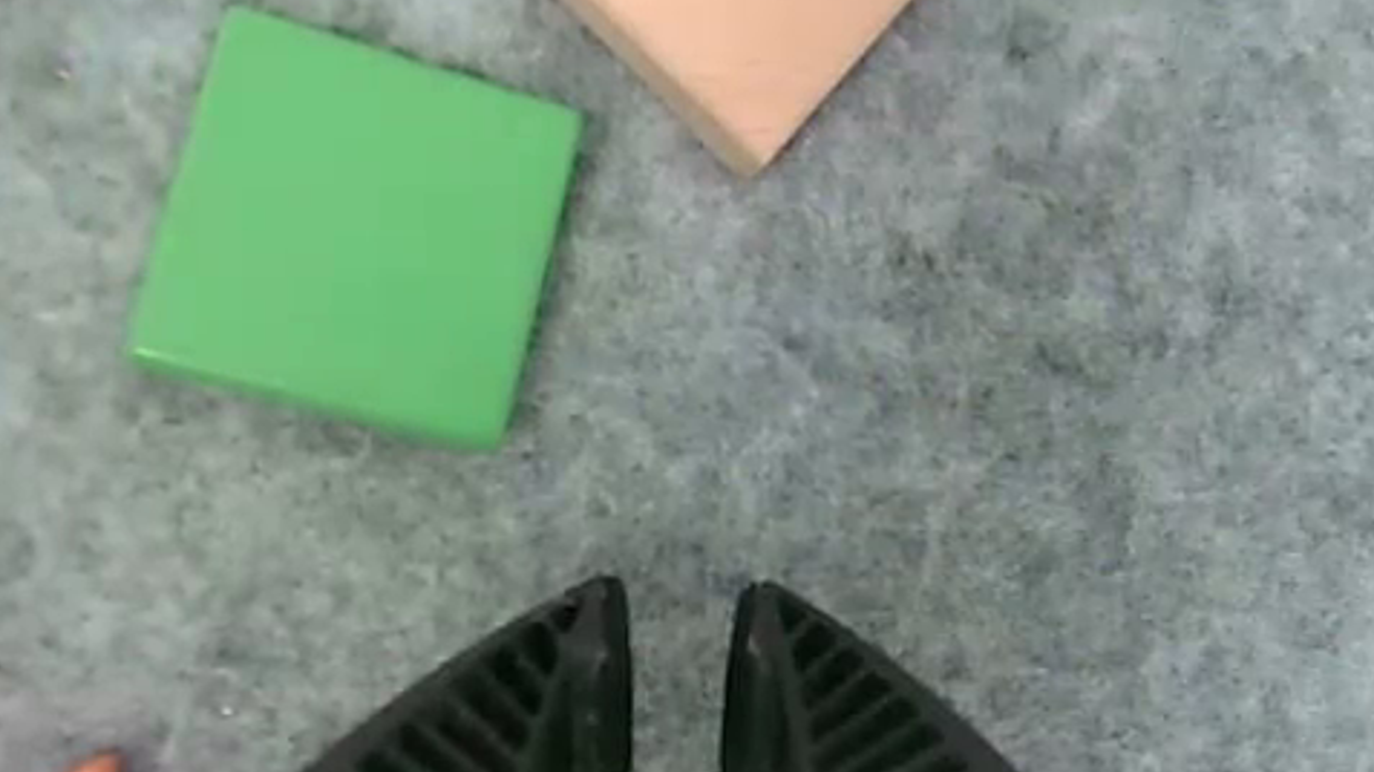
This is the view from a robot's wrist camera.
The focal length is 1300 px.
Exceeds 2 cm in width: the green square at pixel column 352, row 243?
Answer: Yes.
